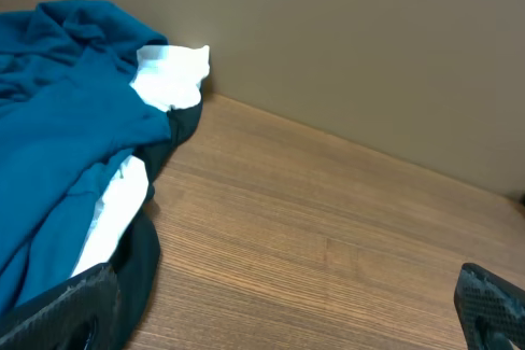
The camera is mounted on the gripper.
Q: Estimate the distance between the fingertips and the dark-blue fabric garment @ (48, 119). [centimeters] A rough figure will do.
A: About 34 cm from the dark-blue fabric garment @ (48, 119).
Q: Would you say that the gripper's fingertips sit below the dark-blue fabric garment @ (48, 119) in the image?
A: Yes.
